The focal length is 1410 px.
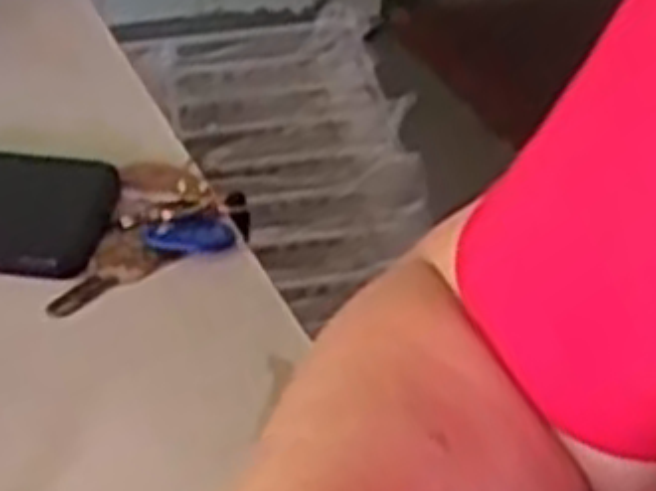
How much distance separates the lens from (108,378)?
525mm

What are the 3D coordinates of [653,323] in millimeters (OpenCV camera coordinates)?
(79, 19, 353)

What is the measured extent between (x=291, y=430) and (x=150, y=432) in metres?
0.137

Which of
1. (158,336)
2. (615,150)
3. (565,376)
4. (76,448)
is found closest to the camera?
(615,150)

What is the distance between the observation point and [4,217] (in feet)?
1.913

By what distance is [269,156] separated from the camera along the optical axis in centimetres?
109.8

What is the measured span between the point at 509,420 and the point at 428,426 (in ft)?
0.110

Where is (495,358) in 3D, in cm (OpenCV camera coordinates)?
(4.7, 3.2, 40.1)

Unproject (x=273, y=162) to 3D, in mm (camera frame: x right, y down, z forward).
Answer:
(-42, -64, 1092)

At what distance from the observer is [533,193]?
15.09 inches

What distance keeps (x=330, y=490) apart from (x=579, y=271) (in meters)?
0.086

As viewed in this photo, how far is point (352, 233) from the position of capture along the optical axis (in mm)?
1014

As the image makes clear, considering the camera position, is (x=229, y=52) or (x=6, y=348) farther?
(x=229, y=52)

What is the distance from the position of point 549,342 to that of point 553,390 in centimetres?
1.5

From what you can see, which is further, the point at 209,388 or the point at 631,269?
the point at 209,388

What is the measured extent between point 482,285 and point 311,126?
2.402ft

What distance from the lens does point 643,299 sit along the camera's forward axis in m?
0.353

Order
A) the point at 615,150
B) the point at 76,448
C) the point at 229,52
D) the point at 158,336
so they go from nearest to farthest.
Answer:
the point at 615,150
the point at 76,448
the point at 158,336
the point at 229,52

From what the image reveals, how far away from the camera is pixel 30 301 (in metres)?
0.549

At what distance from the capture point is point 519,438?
0.397 metres

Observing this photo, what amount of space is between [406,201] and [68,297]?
499 mm

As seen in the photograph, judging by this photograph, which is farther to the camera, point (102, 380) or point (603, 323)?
point (102, 380)

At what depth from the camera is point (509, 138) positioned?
8.687 ft
